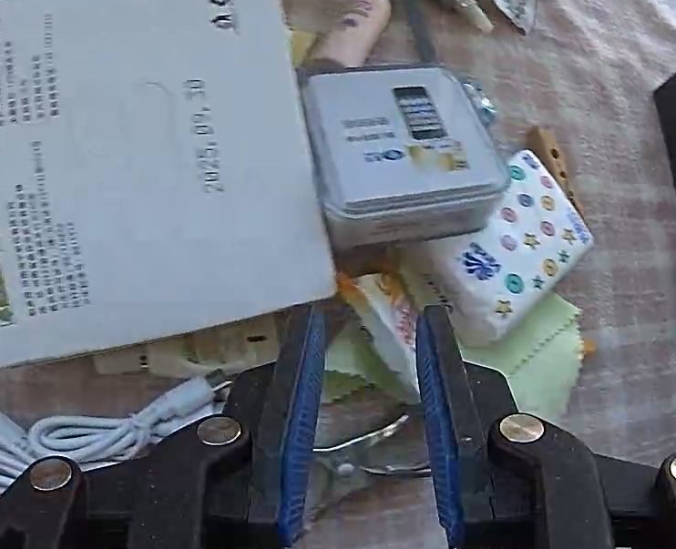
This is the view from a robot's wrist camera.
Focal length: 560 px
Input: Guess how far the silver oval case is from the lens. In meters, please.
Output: I'd need a view that shows the silver oval case, and this one doesn't.
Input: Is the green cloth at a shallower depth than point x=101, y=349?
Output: no
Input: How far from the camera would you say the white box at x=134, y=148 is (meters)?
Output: 0.162 metres
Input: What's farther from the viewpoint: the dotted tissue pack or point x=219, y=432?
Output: the dotted tissue pack
